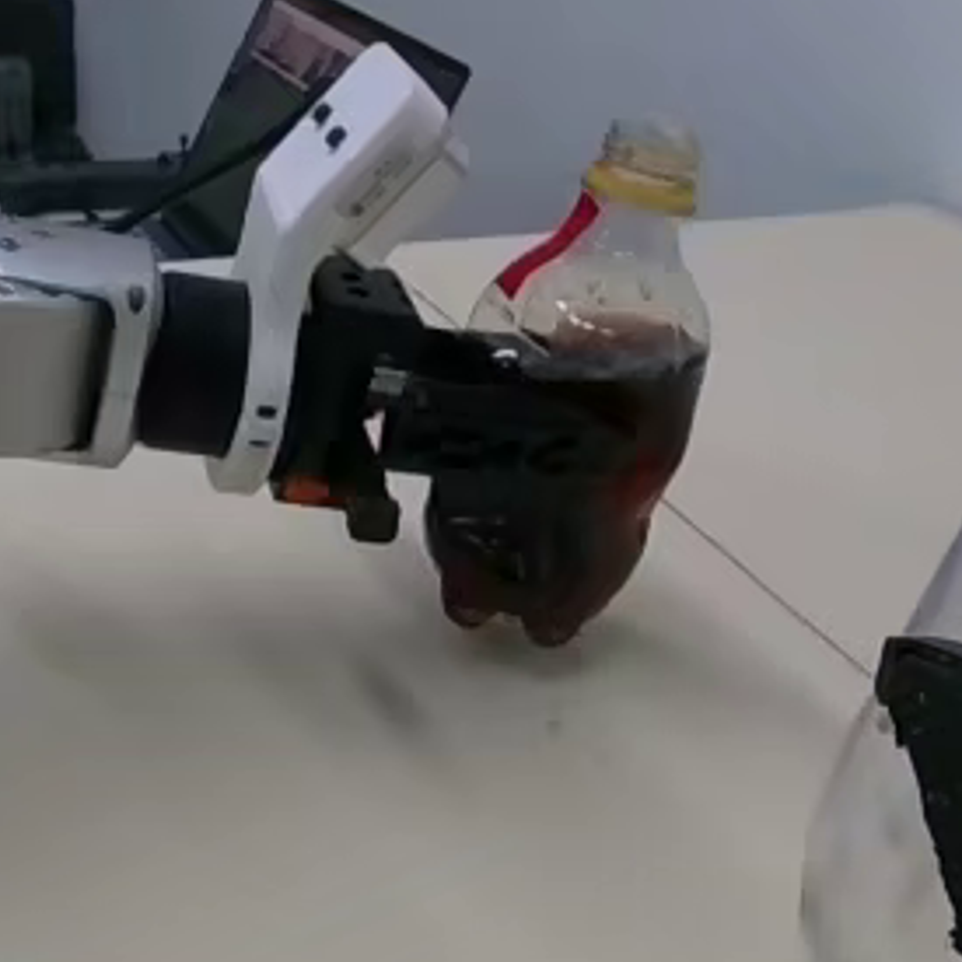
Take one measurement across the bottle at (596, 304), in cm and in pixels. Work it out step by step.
Actual span ~ 14.3 cm
Edge pixels: (523, 622), (639, 121)
Span in pixels = sqrt((639 - 523)**2 + (622 - 121)**2) = 514 px
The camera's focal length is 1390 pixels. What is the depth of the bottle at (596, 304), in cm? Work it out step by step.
Depth = focal length * actual span / span in pixels = 1390 * 14.3 / 514 = 38.7 cm
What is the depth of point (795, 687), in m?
0.423
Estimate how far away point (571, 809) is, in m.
0.371
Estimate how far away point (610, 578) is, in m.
0.405
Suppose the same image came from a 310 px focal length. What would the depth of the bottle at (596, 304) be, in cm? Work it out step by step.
Depth = focal length * actual span / span in pixels = 310 * 14.3 / 514 = 8.6 cm
